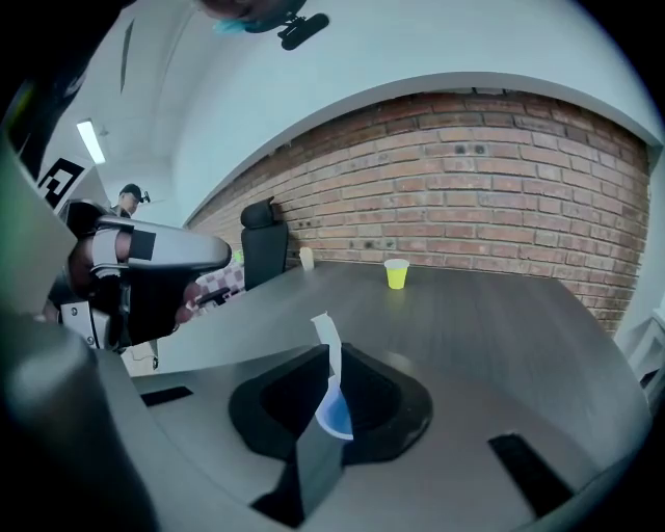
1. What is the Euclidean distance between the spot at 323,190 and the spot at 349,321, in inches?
23.7 inches
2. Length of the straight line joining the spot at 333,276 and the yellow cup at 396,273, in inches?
10.1 inches
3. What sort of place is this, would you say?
An indoor room, like an office or lab
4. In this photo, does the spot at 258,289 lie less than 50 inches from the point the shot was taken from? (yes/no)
yes
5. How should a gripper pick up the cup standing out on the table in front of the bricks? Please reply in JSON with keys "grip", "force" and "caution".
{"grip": "close around the sides, near the middle", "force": "gentle", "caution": "keep it upright and avoid squeezing, as it looks thin and may crumple"}
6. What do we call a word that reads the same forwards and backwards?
A word that reads the same in both directions is called a palindrome.
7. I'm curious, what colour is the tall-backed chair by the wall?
Black
